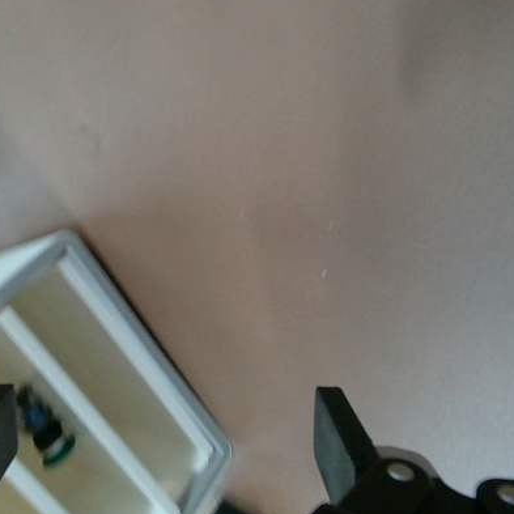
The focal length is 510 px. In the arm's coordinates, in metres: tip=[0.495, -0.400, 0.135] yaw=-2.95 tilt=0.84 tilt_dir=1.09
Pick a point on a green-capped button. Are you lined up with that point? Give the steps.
Green-capped button: pixel (47, 429)
Going straight down, the gripper lands at: (337, 190)
Error right in the image: about -0.209 m
Error up in the image: about -0.324 m
Image right, in the arm's axes = (cos(yaw), sin(yaw)) = (cos(-2.95), sin(-2.95)) = (-0.982, -0.190)
Image up, in the arm's axes = (-sin(yaw), cos(yaw)) = (0.190, -0.982)
Move = error right * image right + error up * image up = -0.209 * (-0.982, -0.190) + (-0.324) * (0.190, -0.982) = (0.144, 0.358) m
Goal = tip + move = (0.495, -0.400) + (0.144, 0.358) = (0.639, -0.042) m
Length of the move = sqrt(0.144^2 + 0.358^2) = 0.386 m
Lined up (within 0.02 m)? 0.386 >= 0.02, so no
